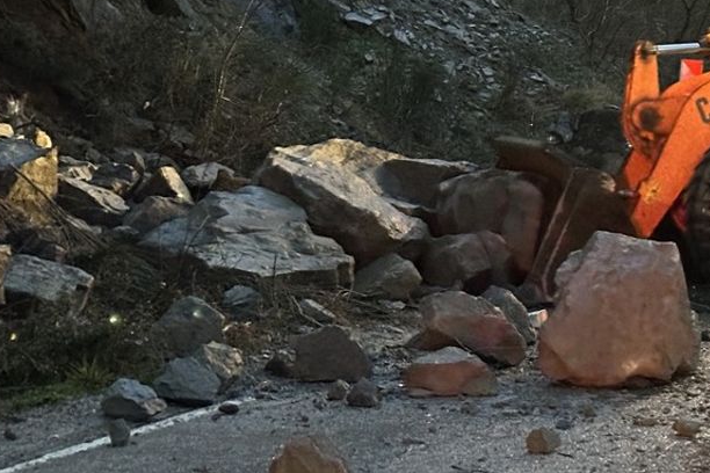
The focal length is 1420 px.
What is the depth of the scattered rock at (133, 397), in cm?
612.9
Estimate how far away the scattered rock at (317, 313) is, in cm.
836.7
